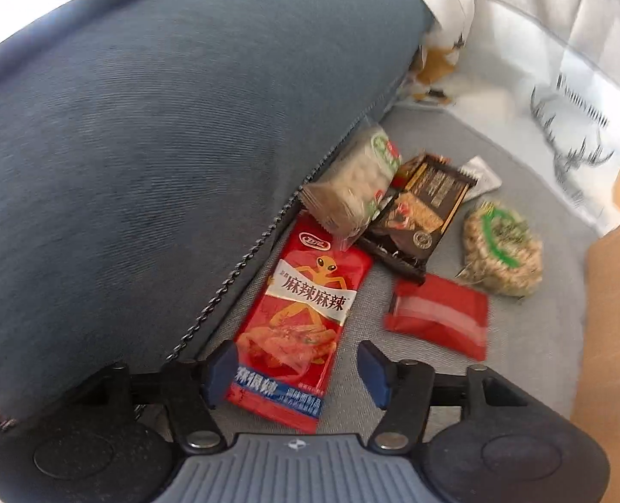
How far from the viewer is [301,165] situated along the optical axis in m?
0.18

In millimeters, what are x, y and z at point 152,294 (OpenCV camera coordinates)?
(-56, 15, 103)

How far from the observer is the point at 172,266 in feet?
0.35

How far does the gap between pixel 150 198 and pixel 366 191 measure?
15.5cm

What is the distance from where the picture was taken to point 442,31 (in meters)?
0.30

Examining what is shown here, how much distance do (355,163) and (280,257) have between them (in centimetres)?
8.4

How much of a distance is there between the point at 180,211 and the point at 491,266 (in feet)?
0.69

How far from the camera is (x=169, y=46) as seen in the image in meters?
0.08

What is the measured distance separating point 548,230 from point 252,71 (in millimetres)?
327

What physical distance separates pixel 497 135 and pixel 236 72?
0.36 meters

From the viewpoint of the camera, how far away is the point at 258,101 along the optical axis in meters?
0.11

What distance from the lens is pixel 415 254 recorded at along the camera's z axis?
0.20 m

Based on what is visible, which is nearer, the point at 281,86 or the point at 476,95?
the point at 281,86

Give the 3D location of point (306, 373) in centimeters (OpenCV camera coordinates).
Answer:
(-0.2, 6.6, 16.5)

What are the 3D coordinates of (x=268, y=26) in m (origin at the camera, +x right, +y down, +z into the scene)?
(-0.017, -0.099, 0.113)

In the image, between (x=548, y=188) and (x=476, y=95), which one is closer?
(x=548, y=188)

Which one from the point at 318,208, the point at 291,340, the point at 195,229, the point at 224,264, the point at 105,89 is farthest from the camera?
the point at 318,208

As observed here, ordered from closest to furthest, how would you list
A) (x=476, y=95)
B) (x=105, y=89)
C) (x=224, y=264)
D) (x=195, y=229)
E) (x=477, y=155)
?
(x=105, y=89) < (x=195, y=229) < (x=224, y=264) < (x=477, y=155) < (x=476, y=95)

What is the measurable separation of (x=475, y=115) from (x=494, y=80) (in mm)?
115

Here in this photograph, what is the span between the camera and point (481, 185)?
0.908ft

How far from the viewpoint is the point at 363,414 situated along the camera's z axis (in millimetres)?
166

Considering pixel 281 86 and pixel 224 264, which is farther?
pixel 224 264

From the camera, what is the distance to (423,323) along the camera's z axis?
18.9 cm
